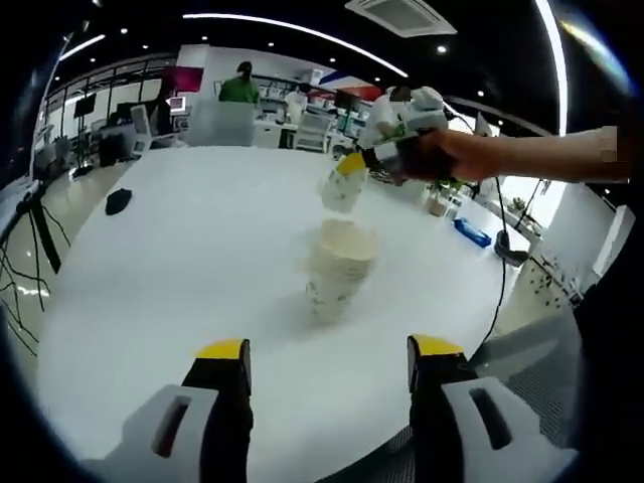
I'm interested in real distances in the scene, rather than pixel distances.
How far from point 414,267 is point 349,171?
246 mm

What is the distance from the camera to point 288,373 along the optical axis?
7.54 inches

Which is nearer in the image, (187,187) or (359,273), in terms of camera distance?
(359,273)

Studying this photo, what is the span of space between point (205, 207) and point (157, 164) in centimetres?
47.0

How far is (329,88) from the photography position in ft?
14.258

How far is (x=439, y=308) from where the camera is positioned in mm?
328

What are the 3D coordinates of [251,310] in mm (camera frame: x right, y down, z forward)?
(-97, 89, 248)

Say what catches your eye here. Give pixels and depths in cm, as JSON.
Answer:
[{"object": "single paper cup", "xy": [344, 185], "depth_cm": 33.2}, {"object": "white table", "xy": [192, 253], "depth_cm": 29.6}]

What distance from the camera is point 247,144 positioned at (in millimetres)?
1326

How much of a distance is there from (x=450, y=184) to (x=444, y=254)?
1.209 ft

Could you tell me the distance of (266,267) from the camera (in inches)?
12.61

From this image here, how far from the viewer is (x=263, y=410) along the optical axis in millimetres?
149

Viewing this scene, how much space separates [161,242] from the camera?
29.1 cm

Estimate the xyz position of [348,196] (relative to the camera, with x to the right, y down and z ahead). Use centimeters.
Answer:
(3.5, -7.1, 34.3)

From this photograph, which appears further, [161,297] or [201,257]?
[201,257]

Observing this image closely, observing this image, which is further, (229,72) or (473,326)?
(229,72)

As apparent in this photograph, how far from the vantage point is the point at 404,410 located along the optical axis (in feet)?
0.560

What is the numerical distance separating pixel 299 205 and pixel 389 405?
1.530 feet
